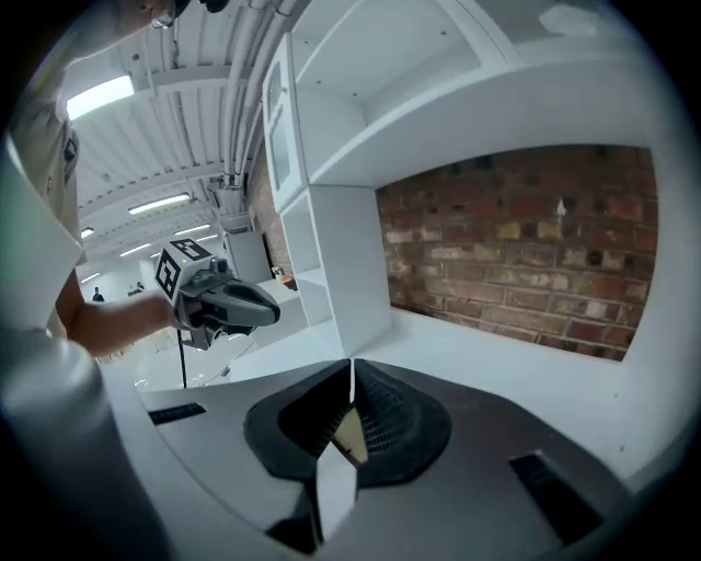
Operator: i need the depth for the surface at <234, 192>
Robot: It's roughly 114.0 in from the lens.
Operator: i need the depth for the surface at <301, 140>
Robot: It's roughly 13.2 in from the lens.
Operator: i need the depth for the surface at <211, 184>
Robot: It's roughly 97.8 in from the lens.
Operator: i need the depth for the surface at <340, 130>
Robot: It's roughly 15.3 in from the lens.
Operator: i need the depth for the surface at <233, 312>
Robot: It's roughly 7.1 in from the lens.
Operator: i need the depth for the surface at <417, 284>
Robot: It's roughly 22.6 in from the lens.
